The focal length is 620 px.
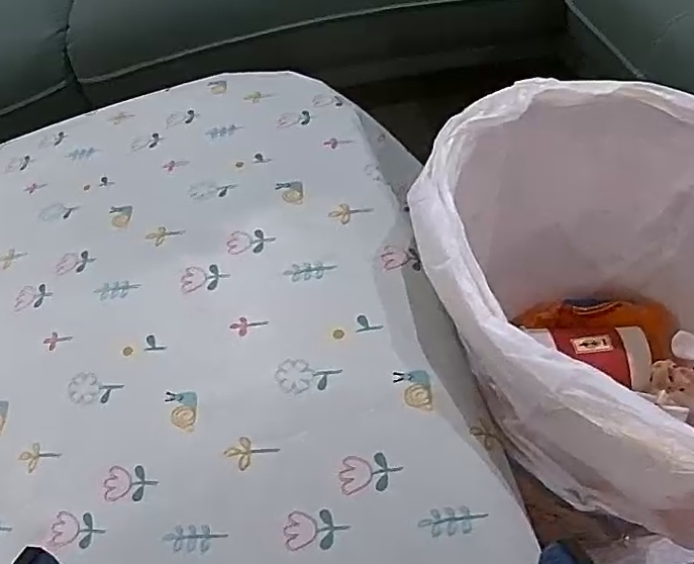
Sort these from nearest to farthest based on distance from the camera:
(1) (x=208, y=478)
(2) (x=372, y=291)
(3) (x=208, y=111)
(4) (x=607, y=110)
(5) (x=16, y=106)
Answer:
1. (1) (x=208, y=478)
2. (2) (x=372, y=291)
3. (4) (x=607, y=110)
4. (3) (x=208, y=111)
5. (5) (x=16, y=106)

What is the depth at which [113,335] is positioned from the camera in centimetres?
27.8

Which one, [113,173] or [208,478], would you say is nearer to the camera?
[208,478]

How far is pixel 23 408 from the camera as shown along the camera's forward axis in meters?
0.256

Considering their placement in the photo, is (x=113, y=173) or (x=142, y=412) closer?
(x=142, y=412)

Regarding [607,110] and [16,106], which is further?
[16,106]

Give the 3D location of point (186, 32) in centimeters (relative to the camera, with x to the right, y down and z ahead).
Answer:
(-19.1, -31.4, 71.2)

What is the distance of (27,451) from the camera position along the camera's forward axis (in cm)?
24.1

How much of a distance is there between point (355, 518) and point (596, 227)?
28.0cm

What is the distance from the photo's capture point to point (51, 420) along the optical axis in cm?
25.0

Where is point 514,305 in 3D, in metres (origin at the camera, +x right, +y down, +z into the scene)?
(0.121, 0.015, 0.439)

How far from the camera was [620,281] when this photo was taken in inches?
16.80

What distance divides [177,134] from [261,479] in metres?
0.240

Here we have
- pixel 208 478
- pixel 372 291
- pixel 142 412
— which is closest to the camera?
pixel 208 478

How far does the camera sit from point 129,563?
20.7cm

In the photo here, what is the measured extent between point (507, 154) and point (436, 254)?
11.6 cm

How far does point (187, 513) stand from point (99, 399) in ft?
0.233

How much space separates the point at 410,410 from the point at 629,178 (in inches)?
9.31

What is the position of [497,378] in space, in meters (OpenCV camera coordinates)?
(0.056, 0.035, 0.225)

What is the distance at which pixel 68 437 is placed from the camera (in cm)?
24.5

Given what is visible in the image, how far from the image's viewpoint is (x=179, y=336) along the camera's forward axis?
0.900 ft

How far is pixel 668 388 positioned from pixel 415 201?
0.706ft

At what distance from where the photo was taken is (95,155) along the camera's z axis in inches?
14.85
